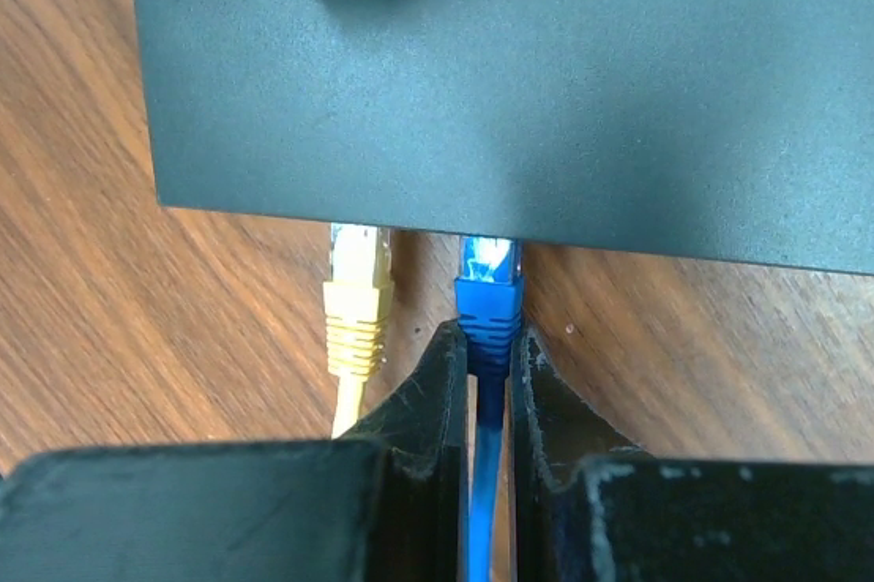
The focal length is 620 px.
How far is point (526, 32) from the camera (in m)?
0.103
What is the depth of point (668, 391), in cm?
14.6
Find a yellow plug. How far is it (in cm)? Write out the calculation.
Location: (358, 291)
Edge pixels: (327, 330), (385, 330)
Size in pixels = 385 - 327 = 58 px
True size ~ 1.2 cm
Depth = focal length * true size / size in pixels = 620 * 1.2 / 58 = 12.8 cm
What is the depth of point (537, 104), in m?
0.106
